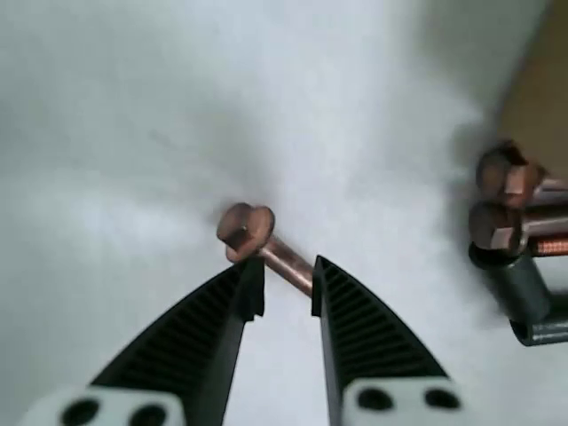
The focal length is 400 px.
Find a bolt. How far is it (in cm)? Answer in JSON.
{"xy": [245, 228], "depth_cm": 12.5}
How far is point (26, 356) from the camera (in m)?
0.177
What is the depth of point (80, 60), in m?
0.107
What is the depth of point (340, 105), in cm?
11.4
